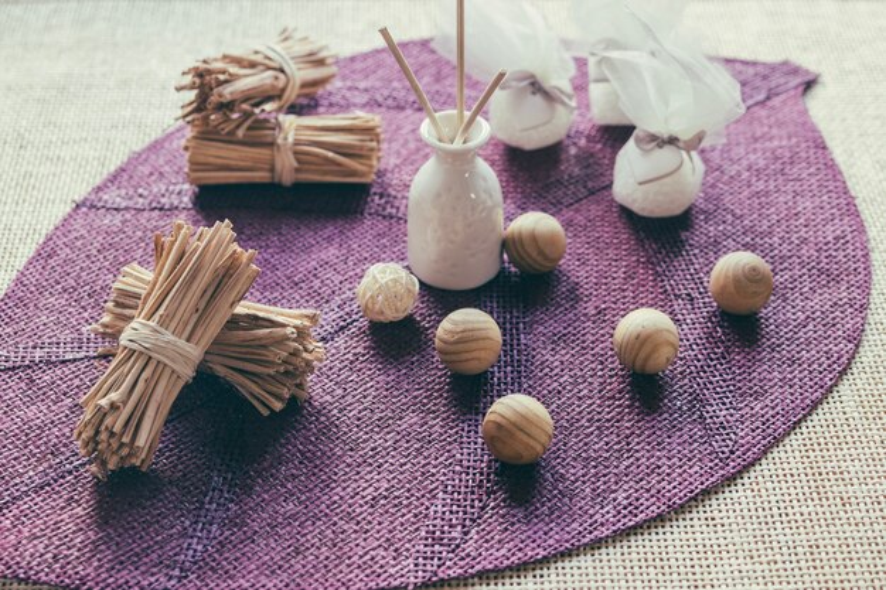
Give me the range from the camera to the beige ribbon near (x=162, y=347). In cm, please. 70.4
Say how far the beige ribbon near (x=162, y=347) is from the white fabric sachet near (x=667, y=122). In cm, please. 26.9
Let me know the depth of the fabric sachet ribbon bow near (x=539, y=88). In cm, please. 85.0
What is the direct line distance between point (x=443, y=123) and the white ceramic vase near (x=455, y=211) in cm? 4.0
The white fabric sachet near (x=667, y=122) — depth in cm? 80.6
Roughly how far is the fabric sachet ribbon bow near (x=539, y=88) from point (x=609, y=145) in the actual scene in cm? 5.5
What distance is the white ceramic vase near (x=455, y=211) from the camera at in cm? 76.7
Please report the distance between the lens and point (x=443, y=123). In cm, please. 76.5
